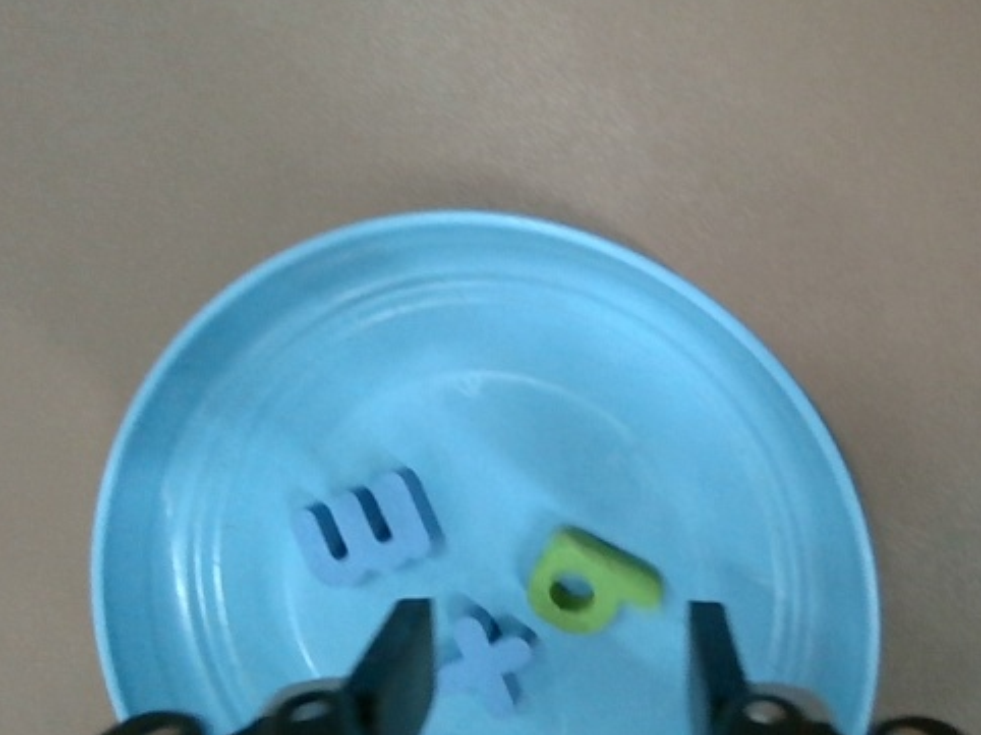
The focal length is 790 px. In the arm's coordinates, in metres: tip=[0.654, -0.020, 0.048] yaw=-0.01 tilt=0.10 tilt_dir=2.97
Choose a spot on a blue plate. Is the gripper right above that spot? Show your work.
Blue plate: at (558, 341)
Where the gripper would land: (582, 601)
Error right in the picture ≈ -0.005 m
Error up in the picture ≈ 0.067 m
Picture right, in the arm's axes = (cos(yaw), sin(yaw)) = (cos(-0.01), sin(-0.01)) = (1.000, -0.010)
Picture up, in the arm's axes = (-sin(yaw), cos(yaw)) = (0.010, 1.000)
Move = error right * picture right + error up * picture up = -0.005 * (1.000, -0.010) + 0.067 * (0.010, 1.000) = (-0.004, 0.067) m
Goal = tip + move = (0.654, -0.020) + (-0.004, 0.067) = (0.650, 0.047) m
Distance to move = sqrt((-0.004)^2 + 0.067^2) = 0.067 m
Lined up (within 0.02 m)? 0.067 >= 0.02, so no
